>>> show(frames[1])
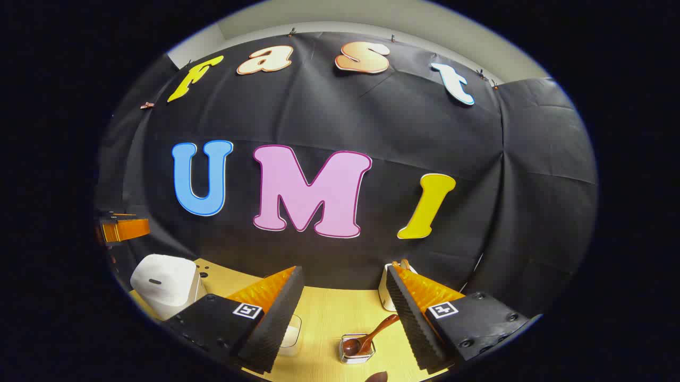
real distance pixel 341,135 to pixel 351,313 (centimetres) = 69.8
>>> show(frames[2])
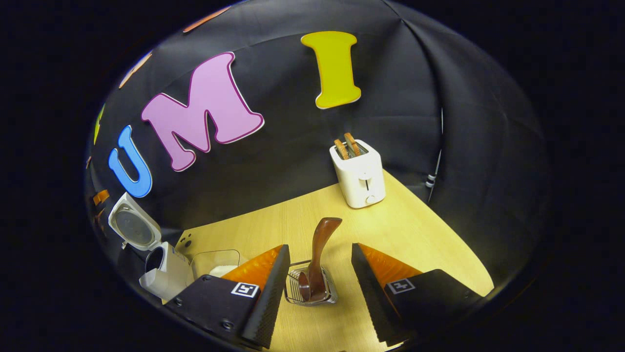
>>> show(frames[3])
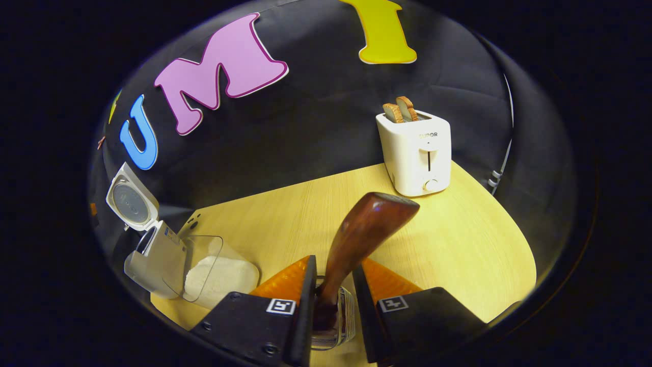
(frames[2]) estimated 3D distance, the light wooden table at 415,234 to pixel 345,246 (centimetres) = 17.2
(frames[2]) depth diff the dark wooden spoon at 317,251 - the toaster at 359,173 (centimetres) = -16.6
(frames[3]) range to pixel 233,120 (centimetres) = 31.9
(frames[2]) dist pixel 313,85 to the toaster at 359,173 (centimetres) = 30.0
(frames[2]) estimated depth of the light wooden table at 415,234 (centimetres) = 28.8
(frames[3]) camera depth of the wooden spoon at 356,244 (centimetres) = 8.1
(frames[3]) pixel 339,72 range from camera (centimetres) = 26.4
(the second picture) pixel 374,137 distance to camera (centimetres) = 50.0
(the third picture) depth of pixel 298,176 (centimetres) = 48.6
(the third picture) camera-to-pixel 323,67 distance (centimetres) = 25.2
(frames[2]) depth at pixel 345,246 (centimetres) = 34.0
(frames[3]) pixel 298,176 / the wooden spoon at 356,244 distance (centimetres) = 42.4
